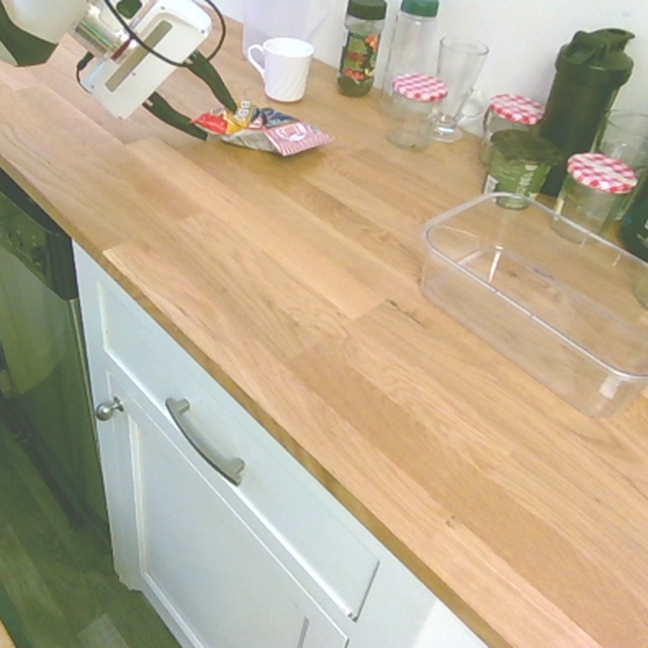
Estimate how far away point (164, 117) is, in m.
0.910
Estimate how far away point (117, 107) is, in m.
0.899
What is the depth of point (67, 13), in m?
0.705
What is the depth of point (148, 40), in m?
0.827
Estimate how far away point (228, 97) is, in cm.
88.2
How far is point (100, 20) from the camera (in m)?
0.790
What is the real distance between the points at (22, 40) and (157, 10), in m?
0.180
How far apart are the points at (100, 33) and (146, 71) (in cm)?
7.9
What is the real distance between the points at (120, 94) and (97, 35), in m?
0.099
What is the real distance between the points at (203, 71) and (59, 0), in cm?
21.4
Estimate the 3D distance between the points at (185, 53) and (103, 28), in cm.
10.4
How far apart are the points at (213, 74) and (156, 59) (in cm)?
7.8
